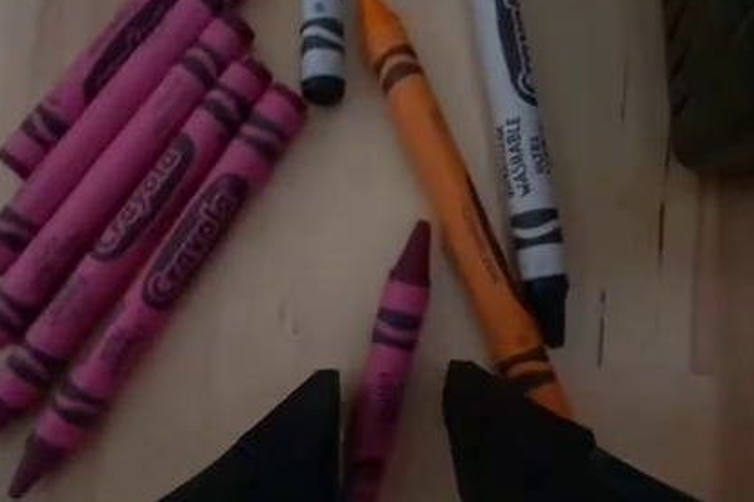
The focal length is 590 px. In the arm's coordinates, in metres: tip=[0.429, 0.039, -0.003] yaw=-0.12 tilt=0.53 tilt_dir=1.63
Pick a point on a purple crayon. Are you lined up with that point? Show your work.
Purple crayon: pixel (374, 420)
Going straight down, the gripper lands at: (406, 400)
Offset right in the picture ≈ -0.006 m
Offset up in the picture ≈ -0.004 m
Picture right, in the arm's axes = (cos(yaw), sin(yaw)) = (cos(-0.12), sin(-0.12)) = (0.993, -0.120)
Picture up, in the arm's axes = (-sin(yaw), cos(yaw)) = (0.120, 0.993)
Move = offset right × picture right + offset up × picture up = -0.006 × (0.993, -0.120) + (-0.004) × (0.120, 0.993) = (-0.006, -0.003) m
New position = tip + move = (0.429, 0.039) + (-0.006, -0.003) = (0.423, 0.036) m
Distance to move = √((-0.006)² + (-0.003)²) = 0.007 m
Lined up (within 0.02 m)? 0.007 < 0.02, so yes
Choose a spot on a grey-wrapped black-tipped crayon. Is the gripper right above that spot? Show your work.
Grey-wrapped black-tipped crayon: pixel (537, 233)
Going straight down, the gripper lands at: (406, 400)
Offset right in the picture ≈ 0.024 m
Offset up in the picture ≈ 0.029 m
Picture right, in the arm's axes = (cos(yaw), sin(yaw)) = (cos(-0.12), sin(-0.12)) = (0.993, -0.120)
Picture up, in the arm's axes = (-sin(yaw), cos(yaw)) = (0.120, 0.993)
Move = offset right × picture right + offset up × picture up = 0.024 × (0.993, -0.120) + 0.029 × (0.120, 0.993) = (0.027, 0.026) m
New position = tip + move = (0.429, 0.039) + (0.027, 0.026) = (0.456, 0.065) m
Distance to move = √(0.027² + 0.026²) = 0.037 m
Lined up (within 0.02 m)? 0.037 ≥ 0.02, so no
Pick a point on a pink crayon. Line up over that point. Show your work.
Pink crayon: pixel (240, 174)
Going straight down, the gripper lands at: (406, 400)
Offset right in the picture ≈ -0.030 m
Offset up in the picture ≈ 0.042 m
Picture right, in the arm's axes = (cos(yaw), sin(yaw)) = (cos(-0.12), sin(-0.12)) = (0.993, -0.120)
Picture up, in the arm's axes = (-sin(yaw), cos(yaw)) = (0.120, 0.993)
Move = offset right × picture right + offset up × picture up = -0.030 × (0.993, -0.120) + 0.042 × (0.120, 0.993) = (-0.025, 0.045) m
New position = tip + move = (0.429, 0.039) + (-0.025, 0.045) = (0.404, 0.084) m
Distance to move = √((-0.025)² + 0.045²) = 0.051 m
Lined up before moving (within 0.02 m)? 0.051 ≥ 0.02, so no
